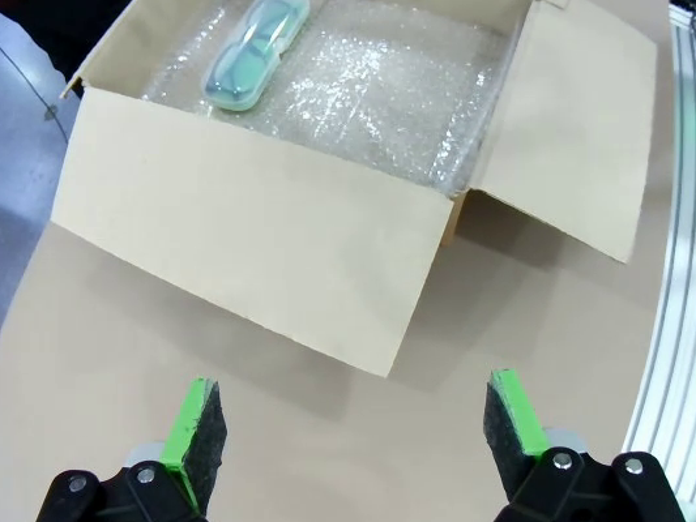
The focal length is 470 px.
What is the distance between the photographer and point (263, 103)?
0.448 meters

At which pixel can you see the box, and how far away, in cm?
(257, 235), 32.9 cm

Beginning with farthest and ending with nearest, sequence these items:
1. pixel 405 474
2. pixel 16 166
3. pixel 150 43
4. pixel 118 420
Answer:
pixel 16 166
pixel 150 43
pixel 118 420
pixel 405 474

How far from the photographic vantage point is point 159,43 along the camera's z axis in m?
0.450

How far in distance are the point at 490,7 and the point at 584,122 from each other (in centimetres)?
19.1

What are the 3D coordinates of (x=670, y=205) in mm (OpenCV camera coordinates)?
(311, -52, 380)

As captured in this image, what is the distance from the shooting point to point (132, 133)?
1.157ft

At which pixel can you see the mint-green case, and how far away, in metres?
(257, 42), 0.443 metres

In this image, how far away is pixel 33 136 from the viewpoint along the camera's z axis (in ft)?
5.605

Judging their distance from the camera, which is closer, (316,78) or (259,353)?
(259,353)

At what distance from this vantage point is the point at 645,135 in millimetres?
316

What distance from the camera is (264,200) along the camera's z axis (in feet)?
1.075

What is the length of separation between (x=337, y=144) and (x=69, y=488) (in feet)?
1.246

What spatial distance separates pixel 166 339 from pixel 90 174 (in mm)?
160

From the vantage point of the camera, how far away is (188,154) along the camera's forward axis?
340 millimetres

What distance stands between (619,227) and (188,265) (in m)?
0.314

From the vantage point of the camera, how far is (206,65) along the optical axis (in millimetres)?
468

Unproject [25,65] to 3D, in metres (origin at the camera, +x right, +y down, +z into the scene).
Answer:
(-1.632, -0.982, 1.855)

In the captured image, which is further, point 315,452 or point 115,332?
point 115,332
